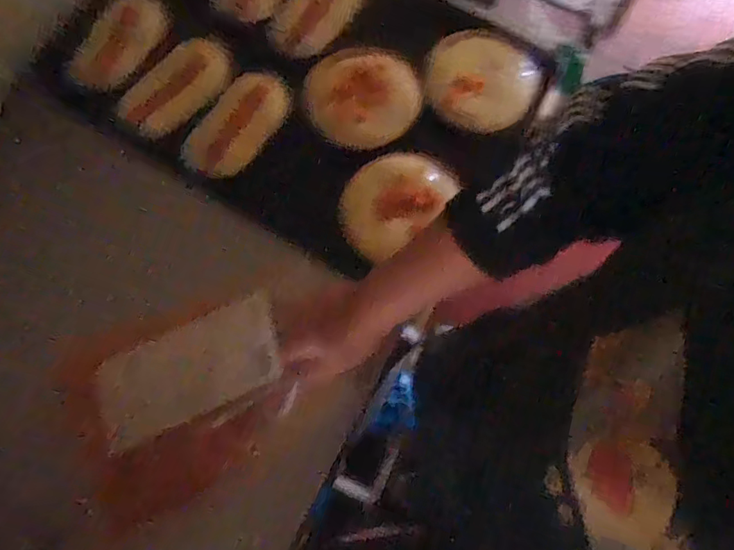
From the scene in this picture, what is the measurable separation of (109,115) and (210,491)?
0.488 meters

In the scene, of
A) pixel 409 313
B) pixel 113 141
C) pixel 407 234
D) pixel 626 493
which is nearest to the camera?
pixel 626 493

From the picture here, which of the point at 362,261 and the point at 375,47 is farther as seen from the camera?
the point at 375,47

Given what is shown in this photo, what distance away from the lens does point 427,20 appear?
0.678 meters

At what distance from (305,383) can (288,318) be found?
68mm

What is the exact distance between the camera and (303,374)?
1.709 ft

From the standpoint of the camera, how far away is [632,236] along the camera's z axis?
394 mm

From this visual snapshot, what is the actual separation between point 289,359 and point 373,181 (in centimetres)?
25.2

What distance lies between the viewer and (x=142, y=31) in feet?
2.230

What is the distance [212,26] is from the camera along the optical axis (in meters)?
0.713

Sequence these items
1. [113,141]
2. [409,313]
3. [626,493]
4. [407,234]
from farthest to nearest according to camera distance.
1. [113,141]
2. [407,234]
3. [409,313]
4. [626,493]

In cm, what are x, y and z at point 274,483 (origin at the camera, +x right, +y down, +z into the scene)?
(-8.9, 20.3, 50.5)

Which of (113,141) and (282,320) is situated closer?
(282,320)

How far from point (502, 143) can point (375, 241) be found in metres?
0.239

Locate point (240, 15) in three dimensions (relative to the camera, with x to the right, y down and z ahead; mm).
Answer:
(-173, -359, 707)

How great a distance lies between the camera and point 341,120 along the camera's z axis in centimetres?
65.8

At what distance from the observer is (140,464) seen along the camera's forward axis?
1.641ft

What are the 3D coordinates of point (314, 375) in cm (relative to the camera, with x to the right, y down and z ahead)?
(-5.3, 10.2, 52.0)

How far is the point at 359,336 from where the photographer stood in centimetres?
52.1

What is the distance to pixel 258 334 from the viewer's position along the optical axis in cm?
52.5

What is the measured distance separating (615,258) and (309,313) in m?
0.295

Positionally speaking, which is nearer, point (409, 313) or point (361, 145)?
point (409, 313)

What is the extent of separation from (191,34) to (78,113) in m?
0.180
